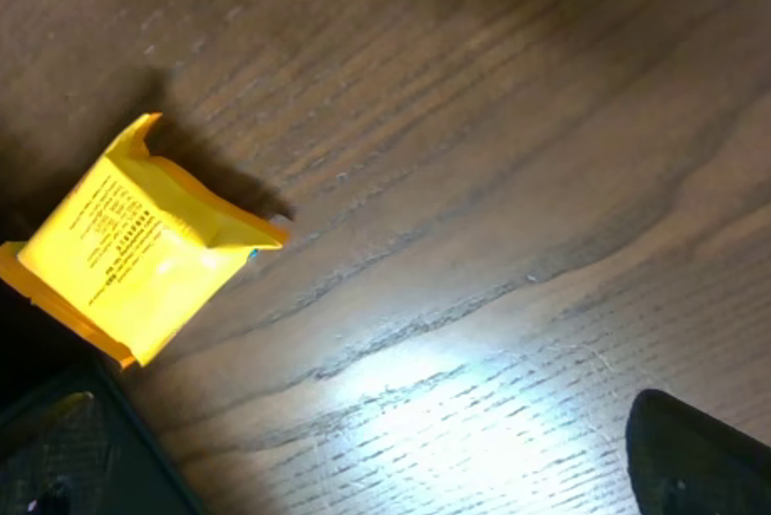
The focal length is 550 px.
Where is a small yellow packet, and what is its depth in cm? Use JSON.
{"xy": [141, 244], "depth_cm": 15.7}
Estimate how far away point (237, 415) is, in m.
0.200
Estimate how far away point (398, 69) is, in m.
0.157
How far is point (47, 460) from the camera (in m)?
0.078
